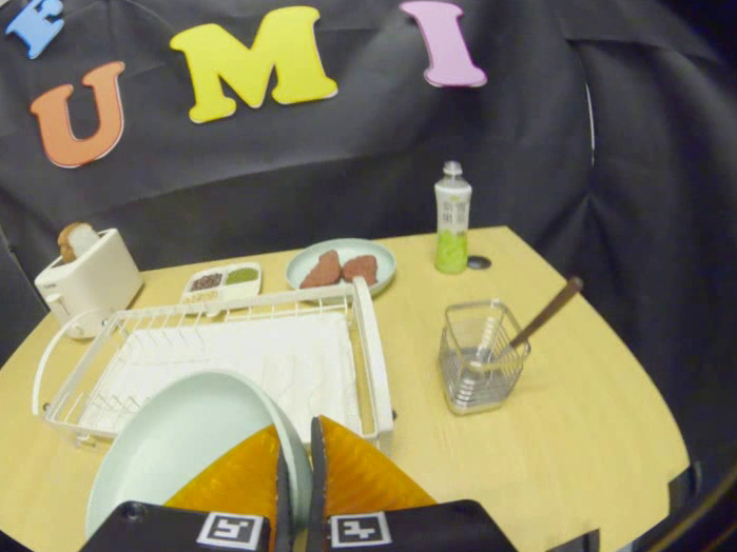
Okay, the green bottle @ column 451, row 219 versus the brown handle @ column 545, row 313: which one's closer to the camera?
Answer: The brown handle.
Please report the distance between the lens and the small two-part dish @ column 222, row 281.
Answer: About 64.8 cm.
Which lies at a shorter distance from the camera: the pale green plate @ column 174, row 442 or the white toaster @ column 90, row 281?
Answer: The pale green plate.
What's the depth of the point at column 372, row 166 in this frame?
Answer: About 77.1 cm.
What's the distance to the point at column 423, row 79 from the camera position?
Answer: About 66.0 cm.
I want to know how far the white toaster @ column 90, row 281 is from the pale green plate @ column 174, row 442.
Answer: About 49.0 cm.
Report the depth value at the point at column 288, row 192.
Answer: About 77.9 cm.
